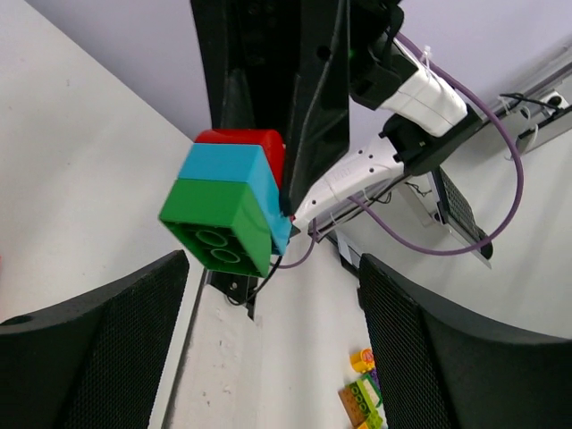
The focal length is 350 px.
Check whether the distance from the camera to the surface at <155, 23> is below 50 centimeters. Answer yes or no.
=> no
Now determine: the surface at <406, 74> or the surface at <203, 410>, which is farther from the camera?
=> surface at <203, 410>
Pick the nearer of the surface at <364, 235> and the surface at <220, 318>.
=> surface at <220, 318>
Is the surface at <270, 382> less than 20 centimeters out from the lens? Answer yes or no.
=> no
